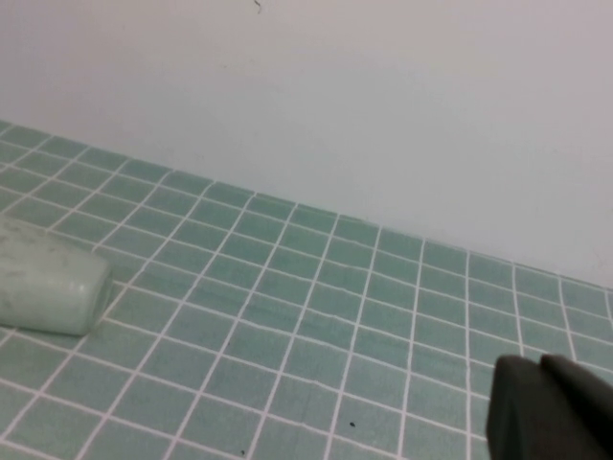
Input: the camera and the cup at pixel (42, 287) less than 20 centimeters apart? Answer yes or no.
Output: no
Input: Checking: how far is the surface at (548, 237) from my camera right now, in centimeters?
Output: 61 centimeters
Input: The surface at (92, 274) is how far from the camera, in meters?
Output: 0.44 meters
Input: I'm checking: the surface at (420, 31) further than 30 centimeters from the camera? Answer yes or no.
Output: yes
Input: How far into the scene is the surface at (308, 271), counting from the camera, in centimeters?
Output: 55 centimeters
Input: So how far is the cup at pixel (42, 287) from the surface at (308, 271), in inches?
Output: 9 inches
